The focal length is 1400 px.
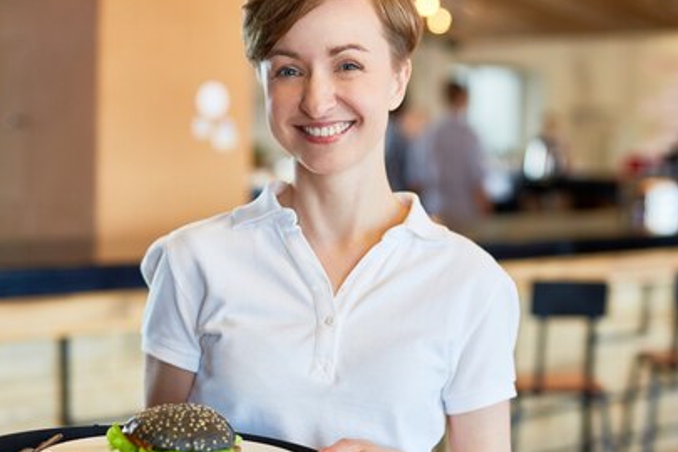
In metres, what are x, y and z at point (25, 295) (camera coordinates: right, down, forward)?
(-0.88, 0.20, 3.92)

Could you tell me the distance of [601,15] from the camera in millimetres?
19603

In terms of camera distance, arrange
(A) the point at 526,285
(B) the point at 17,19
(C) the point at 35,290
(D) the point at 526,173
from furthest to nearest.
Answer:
(D) the point at 526,173 > (B) the point at 17,19 > (A) the point at 526,285 > (C) the point at 35,290

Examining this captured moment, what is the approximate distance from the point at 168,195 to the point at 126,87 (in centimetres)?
55

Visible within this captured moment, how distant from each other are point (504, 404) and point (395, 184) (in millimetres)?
7515

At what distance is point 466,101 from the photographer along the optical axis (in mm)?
8677

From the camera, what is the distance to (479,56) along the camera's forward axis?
22.8 meters

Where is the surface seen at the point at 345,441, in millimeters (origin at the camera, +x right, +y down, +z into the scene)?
(7, 217, 1413)

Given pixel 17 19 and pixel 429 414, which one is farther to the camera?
pixel 17 19

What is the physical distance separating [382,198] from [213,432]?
0.38m

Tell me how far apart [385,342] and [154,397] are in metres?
0.31

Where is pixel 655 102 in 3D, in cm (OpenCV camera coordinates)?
(504, -196, 2237)

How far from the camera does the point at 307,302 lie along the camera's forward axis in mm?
1539

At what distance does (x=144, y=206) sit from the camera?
6.63 metres

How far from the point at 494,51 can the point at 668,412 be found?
16.6 m

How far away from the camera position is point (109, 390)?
431 centimetres

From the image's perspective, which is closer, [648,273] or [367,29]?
[367,29]

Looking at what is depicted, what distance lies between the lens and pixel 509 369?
1.58 metres

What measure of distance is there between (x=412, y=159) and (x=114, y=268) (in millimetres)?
5182

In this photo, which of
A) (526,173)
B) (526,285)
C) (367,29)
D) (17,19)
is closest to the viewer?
(367,29)

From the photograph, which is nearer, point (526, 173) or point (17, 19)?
point (17, 19)

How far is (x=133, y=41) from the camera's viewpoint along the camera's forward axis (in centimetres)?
655

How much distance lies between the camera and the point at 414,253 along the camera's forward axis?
5.18 feet
